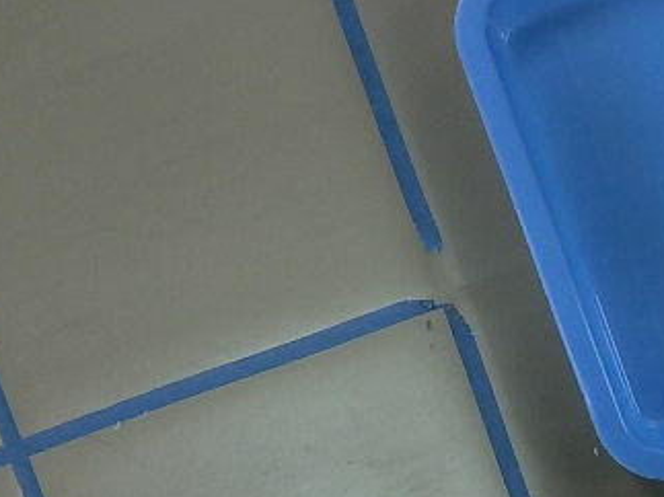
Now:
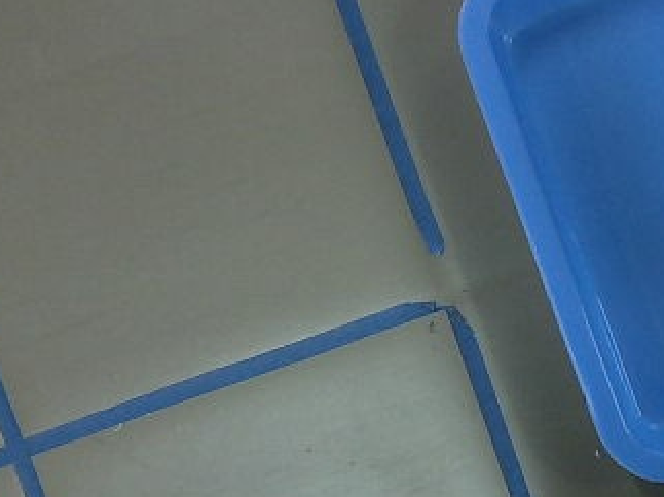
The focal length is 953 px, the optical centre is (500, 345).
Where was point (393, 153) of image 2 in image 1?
[390, 151]
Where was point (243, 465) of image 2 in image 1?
[241, 464]
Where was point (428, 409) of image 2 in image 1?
[426, 408]
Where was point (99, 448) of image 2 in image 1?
[97, 448]
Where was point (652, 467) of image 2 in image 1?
[651, 465]
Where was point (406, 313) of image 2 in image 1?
[403, 311]
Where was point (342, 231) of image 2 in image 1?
[339, 229]
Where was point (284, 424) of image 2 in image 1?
[282, 423]
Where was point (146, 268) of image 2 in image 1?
[144, 267]
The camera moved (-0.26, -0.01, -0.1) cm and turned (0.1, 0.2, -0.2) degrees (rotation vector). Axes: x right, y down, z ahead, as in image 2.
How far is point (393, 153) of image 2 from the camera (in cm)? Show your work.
Match in image 1: (390, 151)
Lens distortion: small
Without the rotation = (390, 151) rotated by (-0.1, -0.2, 0.2) degrees = (387, 152)
Parallax in x = 387 - 393 = -6 px, too small to triangulate
Estimated depth: about 48.8 cm
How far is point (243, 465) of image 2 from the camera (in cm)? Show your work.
Match in image 1: (241, 464)
Lens distortion: small
Without the rotation = (241, 464) rotated by (-0.1, -0.2, 0.2) degrees = (237, 465)
Parallax in x = 237 - 243 = -6 px, too small to triangulate
Estimated depth: about 49.8 cm
